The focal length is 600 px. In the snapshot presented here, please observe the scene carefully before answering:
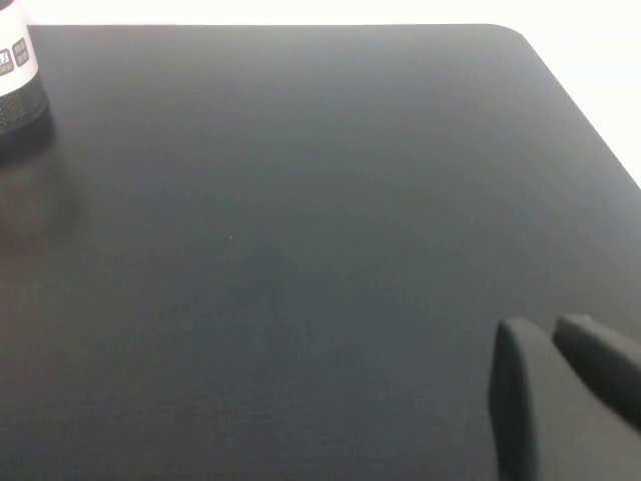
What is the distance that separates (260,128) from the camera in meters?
0.45

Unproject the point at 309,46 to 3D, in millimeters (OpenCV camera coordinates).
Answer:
(-2, -196, 592)

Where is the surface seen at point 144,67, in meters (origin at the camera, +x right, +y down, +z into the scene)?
(-0.143, -0.154, 0.520)

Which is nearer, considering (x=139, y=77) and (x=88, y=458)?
(x=88, y=458)

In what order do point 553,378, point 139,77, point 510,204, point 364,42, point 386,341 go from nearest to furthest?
point 553,378 → point 386,341 → point 510,204 → point 139,77 → point 364,42

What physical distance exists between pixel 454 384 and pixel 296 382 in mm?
72

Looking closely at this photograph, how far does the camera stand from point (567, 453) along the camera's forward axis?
0.239 ft

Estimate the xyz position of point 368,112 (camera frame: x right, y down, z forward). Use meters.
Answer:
(0.045, -0.109, 0.489)

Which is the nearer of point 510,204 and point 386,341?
point 386,341

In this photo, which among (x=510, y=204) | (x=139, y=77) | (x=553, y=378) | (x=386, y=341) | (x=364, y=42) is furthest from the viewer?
(x=364, y=42)

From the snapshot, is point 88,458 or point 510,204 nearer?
point 88,458

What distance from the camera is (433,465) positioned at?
244 millimetres

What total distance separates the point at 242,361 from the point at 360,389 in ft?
0.18

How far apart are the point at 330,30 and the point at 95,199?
0.37 m

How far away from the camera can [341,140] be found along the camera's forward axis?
1.470 ft

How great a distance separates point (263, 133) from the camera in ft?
1.47

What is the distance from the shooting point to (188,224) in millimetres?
353

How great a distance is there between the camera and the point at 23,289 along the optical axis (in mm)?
302

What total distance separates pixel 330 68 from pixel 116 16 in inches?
9.21

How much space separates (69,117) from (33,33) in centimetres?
17.6

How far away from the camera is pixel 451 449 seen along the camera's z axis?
9.86 inches

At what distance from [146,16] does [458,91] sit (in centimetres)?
32.6

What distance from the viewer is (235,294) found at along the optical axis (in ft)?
1.02
